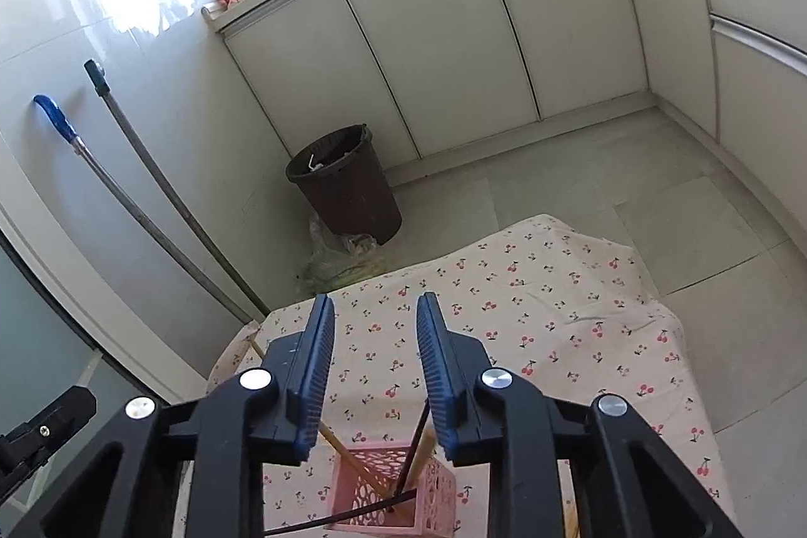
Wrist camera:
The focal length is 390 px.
(1) After a quarter turn to the left, which edge would the cream cherry-print cloth near (557, 302) be closer to, the bottom or top?
Solution: Top.
(2) Which side border of the image, left or right, has more space between it and the cream cherry-print cloth near (557, 302)?
Solution: Left.
